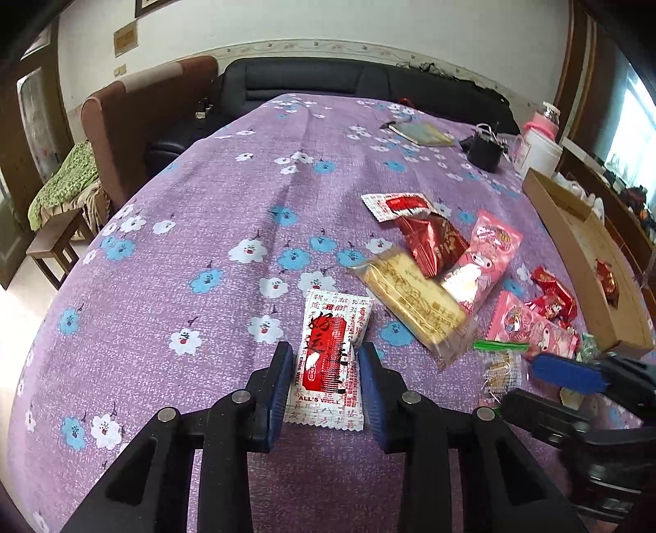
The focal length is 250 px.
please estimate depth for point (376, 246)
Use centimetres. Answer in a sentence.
The range from the camera to point (376, 246) is 18.9 cm.
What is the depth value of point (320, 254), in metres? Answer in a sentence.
Seen from the camera, point (320, 254) lies at a depth of 0.178 m.
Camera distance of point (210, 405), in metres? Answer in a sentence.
The depth of point (210, 405) is 0.109 m.
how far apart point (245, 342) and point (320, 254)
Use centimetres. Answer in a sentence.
The estimated distance from point (320, 254) to point (245, 342) is 8.1 cm.
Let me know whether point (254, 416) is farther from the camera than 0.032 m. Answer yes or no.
yes
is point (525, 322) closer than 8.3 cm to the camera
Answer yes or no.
no
